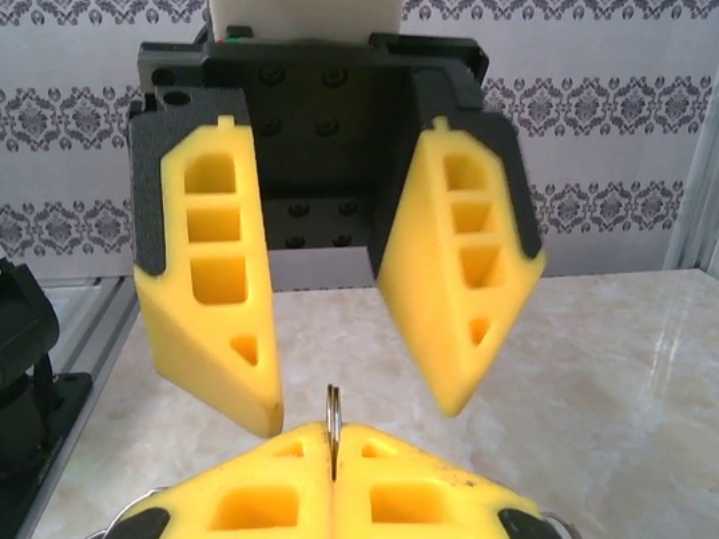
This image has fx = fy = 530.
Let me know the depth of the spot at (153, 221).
The estimated depth of the spot at (153, 221) from the camera is 10.1 centimeters.
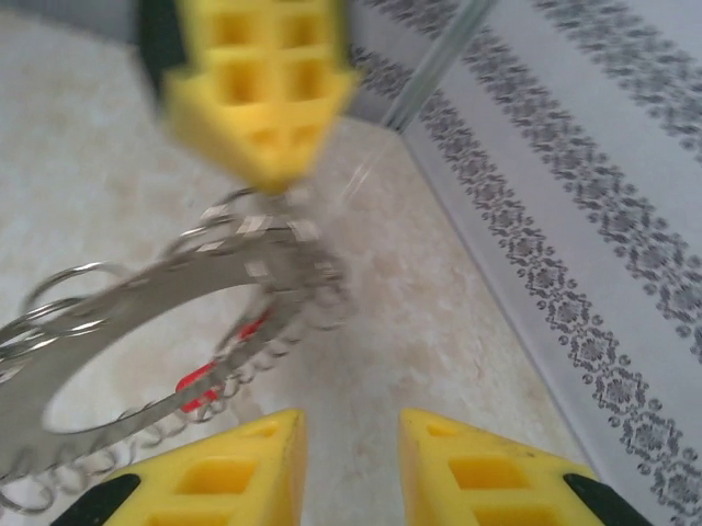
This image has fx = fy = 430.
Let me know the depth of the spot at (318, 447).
The estimated depth of the spot at (318, 447) from the camera is 37.2 centimeters.
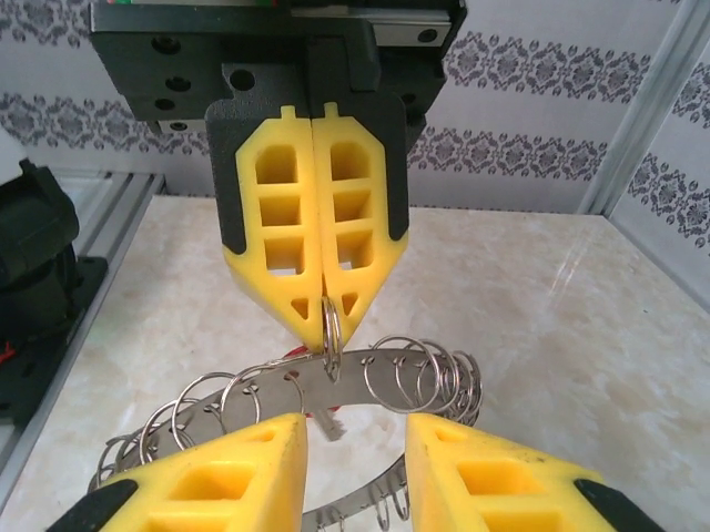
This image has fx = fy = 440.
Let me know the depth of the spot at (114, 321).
The estimated depth of the spot at (114, 321) from the camera is 41.1 centimeters.
